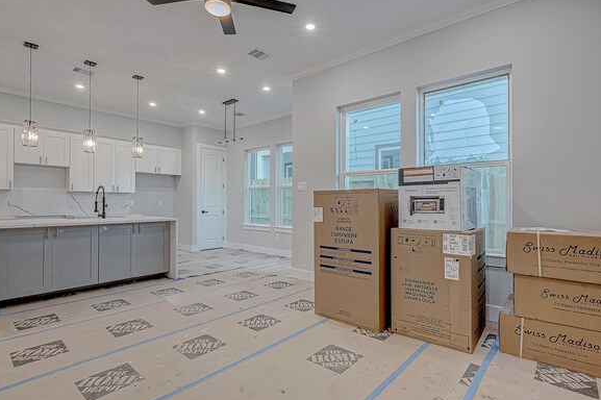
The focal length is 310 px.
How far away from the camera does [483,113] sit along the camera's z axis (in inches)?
126

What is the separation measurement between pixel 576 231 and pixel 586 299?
0.51 meters

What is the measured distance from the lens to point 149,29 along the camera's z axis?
140 inches

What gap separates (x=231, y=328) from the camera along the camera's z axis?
2.82 m

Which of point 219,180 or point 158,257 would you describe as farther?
point 219,180

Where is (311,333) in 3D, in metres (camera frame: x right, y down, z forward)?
(0.10, 1.17, 2.72)

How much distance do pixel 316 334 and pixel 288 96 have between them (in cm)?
434

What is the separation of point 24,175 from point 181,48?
404cm

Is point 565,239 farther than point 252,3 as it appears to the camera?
No

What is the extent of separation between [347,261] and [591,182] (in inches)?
83.8

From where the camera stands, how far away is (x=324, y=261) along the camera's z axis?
314 cm

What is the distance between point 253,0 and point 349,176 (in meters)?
2.40

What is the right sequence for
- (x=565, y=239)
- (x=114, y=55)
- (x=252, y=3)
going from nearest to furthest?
(x=565, y=239)
(x=252, y=3)
(x=114, y=55)

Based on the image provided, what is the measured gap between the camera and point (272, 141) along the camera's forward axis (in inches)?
273

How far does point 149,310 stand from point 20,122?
4697 millimetres

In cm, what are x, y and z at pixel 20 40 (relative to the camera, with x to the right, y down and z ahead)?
(-333, -190, 376)

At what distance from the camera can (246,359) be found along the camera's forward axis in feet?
7.43

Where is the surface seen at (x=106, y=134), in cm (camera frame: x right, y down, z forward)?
(-401, -135, 651)

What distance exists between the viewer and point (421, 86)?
11.5 feet

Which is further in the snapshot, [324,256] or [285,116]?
[285,116]

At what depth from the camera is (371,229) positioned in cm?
278

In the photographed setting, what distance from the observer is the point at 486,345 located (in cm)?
248

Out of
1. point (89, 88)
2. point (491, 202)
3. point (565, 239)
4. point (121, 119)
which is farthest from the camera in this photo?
point (121, 119)
